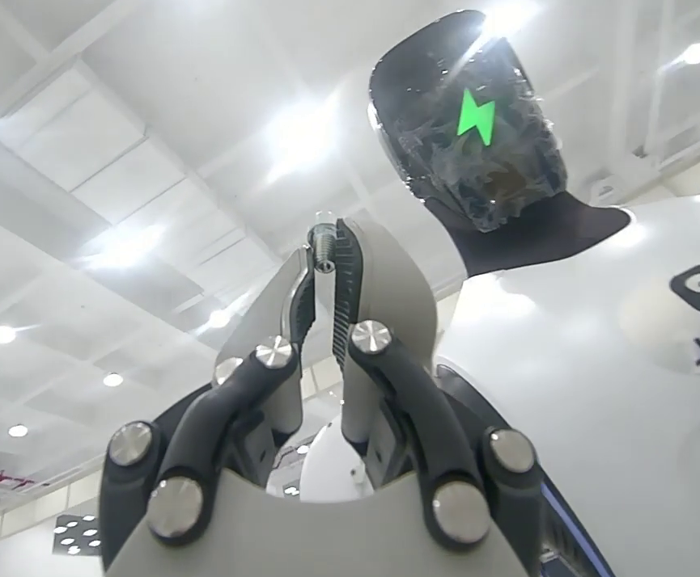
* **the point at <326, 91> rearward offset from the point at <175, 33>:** 0.59 metres
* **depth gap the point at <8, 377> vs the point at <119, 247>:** 0.89 metres
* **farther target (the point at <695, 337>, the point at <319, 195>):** the point at <319, 195>
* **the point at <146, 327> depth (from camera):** 5.48 metres
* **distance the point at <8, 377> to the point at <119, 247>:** 3.15 metres
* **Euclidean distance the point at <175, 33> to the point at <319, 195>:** 2.22 metres
